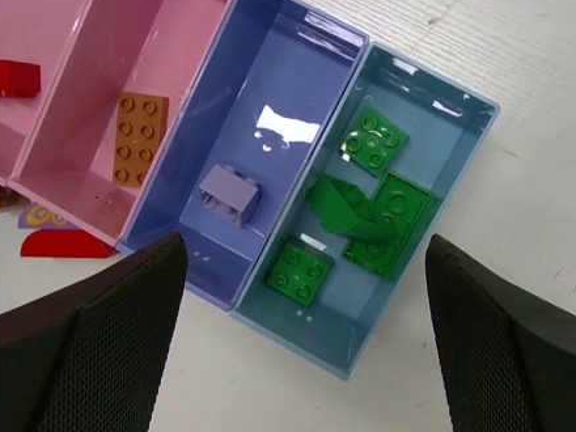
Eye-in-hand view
At what distance from the camera does the spot at (507, 259) appear? 32.6 centimeters.
Need depth of the spot at (148, 63) from the camera. 35.2 centimeters.
So how far away from us is the spot at (471, 1) in this picture? 30.7 centimeters.
For this image, determine the depth of the spot at (9, 172). 31.6 centimeters.
